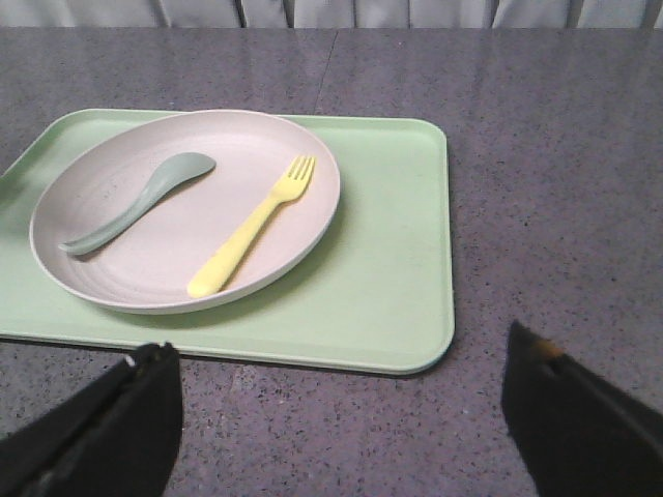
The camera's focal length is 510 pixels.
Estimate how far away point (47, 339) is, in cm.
32.3
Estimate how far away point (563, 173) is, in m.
0.426
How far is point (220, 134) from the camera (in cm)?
46.4
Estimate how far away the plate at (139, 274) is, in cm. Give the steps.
Actual span: about 21.9 cm
Edges: (35, 257), (337, 168)
Span in the image = sqrt((337 - 35)^2 + (257 - 168)^2) = 315 px
Depth = focal length * actual span / span in the image = 510 * 21.9 / 315 = 35.5 cm
